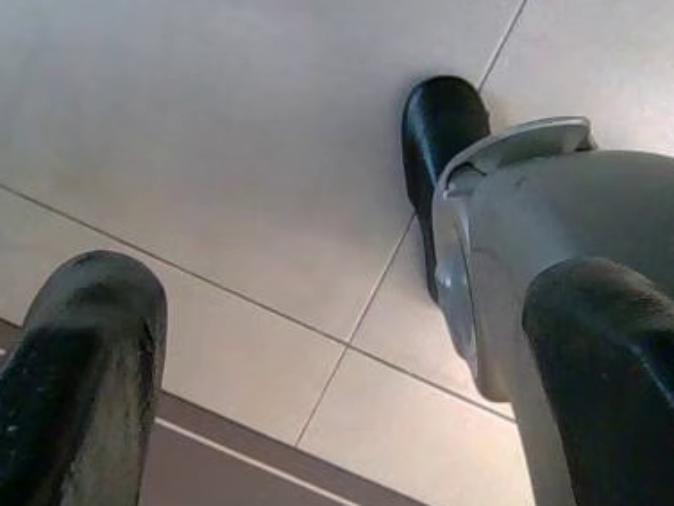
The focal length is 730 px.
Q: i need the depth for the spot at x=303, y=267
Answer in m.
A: 0.626 m.
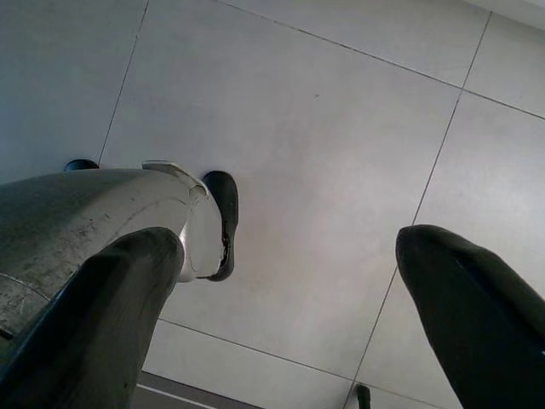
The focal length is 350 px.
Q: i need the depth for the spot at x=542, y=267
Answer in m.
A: 0.651 m.
